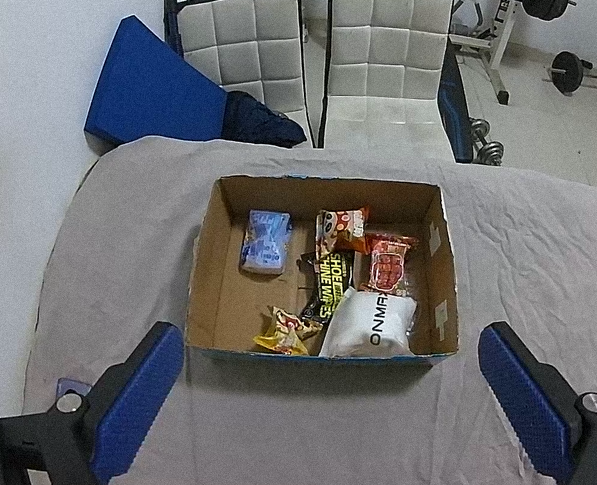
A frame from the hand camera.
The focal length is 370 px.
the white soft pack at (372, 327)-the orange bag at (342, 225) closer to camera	white soft pack
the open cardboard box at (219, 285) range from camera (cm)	53.5
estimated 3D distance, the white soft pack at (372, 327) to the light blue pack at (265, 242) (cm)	19.9
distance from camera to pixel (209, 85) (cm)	94.2
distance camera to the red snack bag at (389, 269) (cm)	51.4
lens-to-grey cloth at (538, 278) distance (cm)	52.5
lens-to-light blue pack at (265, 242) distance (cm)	53.5
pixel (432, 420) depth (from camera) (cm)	43.9
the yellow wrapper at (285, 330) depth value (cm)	46.5
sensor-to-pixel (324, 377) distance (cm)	47.7
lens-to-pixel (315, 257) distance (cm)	54.7
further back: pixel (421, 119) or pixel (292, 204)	pixel (421, 119)
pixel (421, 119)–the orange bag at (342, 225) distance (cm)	78.8
